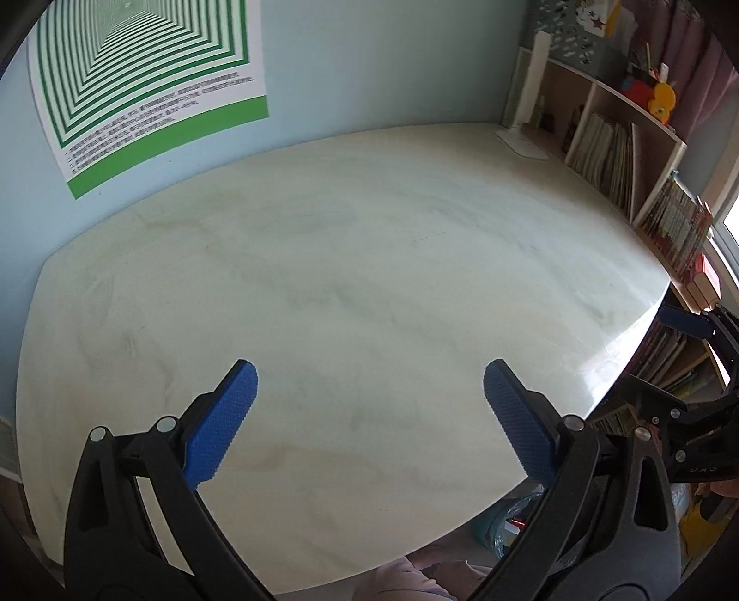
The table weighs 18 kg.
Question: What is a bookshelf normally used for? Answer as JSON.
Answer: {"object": "bookshelf", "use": "storing and displaying books"}

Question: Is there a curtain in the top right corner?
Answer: Yes, there is.

Question: Given pixel (583,376) and pixel (190,144), return the one closer to the camera.
Answer: pixel (583,376)

Question: I want to know how far pixel (499,210) is from the camera. A rough figure will do.
Answer: approx. 433 mm

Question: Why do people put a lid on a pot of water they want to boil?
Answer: A lid keeps the heat in, so the water boils sooner.

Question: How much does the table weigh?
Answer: The table weighs 18 kg.

Question: Camera-to-pale marble-look tabletop at pixel (346,277) range? A rough figure will do.
Answer: approx. 334 mm

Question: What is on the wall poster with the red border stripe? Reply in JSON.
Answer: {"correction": "The poster's border stripe is green, not red", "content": "a pattern of nested lines with text below"}

